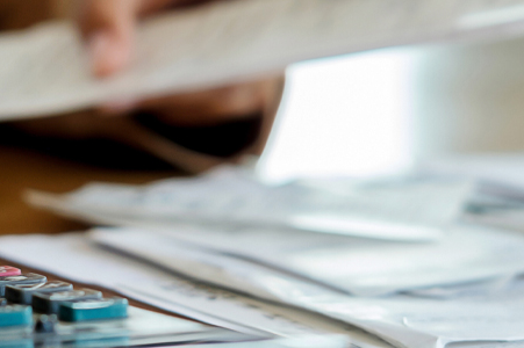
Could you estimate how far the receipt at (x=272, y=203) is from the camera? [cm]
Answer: 52.4 cm
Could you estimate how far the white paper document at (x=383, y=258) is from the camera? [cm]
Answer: 42.7 cm
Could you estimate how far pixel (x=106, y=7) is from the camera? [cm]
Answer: 71.7 cm
